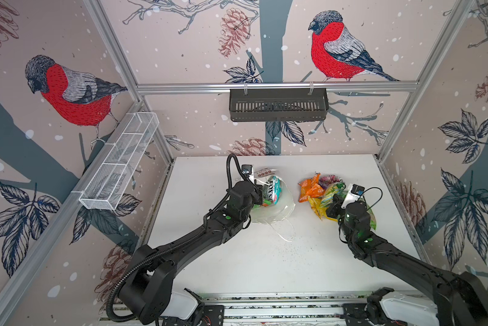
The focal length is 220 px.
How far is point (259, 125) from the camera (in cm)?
112.7
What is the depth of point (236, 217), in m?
0.638
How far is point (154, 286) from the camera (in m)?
0.416
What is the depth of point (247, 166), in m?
0.710
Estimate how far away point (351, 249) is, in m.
0.650
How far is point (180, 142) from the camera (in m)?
1.195
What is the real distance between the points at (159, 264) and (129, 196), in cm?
59.3
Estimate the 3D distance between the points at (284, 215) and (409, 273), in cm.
45.1
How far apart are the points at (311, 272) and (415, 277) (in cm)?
41.1
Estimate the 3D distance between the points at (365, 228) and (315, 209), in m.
0.332
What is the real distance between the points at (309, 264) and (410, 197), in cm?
57.8
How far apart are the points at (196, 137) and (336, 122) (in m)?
0.728
